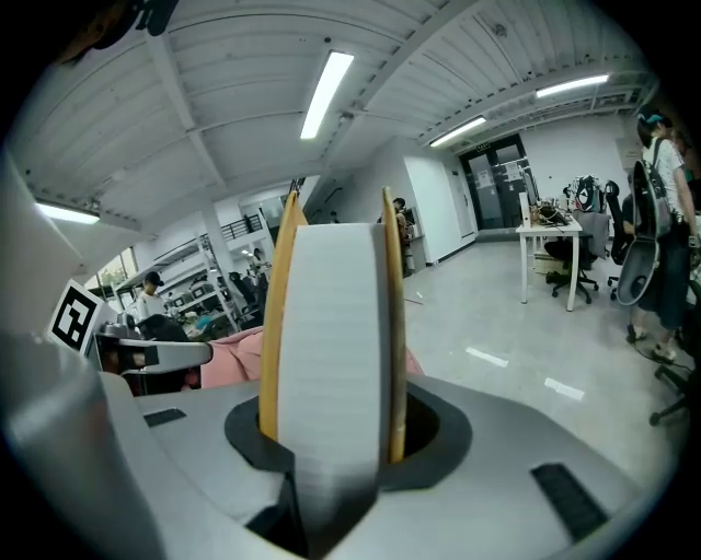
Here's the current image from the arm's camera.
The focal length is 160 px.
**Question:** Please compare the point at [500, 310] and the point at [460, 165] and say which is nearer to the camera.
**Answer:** The point at [500, 310]

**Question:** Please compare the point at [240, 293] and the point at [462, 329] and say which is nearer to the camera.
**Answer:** The point at [462, 329]

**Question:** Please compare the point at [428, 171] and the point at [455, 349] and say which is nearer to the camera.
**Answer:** The point at [455, 349]

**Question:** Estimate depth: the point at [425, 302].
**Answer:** 2.08 metres

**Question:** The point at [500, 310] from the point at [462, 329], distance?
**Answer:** 0.52 metres

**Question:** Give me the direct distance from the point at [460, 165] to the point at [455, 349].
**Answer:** 4.95 metres

